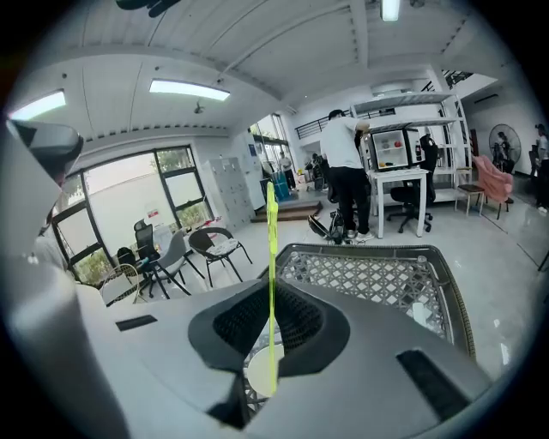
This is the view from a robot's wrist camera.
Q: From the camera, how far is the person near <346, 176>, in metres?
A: 1.28m
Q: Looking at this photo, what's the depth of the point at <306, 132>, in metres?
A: 5.67m
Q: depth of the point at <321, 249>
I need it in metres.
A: 0.52m
